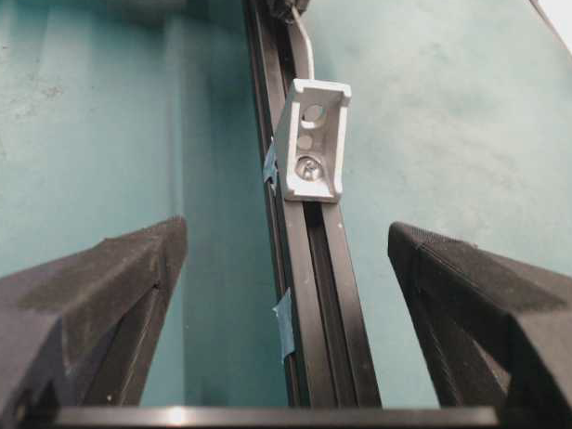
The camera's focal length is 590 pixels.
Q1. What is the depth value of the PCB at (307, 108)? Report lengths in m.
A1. no PCB visible

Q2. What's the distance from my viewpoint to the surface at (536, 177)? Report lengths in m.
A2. around 0.285 m

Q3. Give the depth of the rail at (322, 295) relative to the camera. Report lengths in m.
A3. around 0.175 m

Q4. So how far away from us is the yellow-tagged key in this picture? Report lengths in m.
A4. not visible

